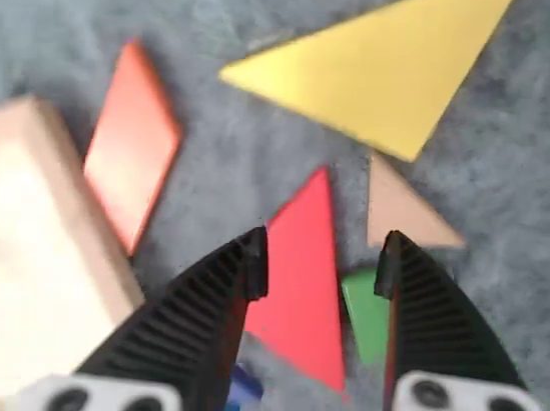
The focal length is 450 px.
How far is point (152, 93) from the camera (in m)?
0.141
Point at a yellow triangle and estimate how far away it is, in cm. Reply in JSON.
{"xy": [377, 76], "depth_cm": 13.9}
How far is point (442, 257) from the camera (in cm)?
16.5
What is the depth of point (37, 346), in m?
0.183
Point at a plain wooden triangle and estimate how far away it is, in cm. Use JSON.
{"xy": [397, 208], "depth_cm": 15.3}
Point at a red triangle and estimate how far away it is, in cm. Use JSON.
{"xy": [297, 320], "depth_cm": 16.9}
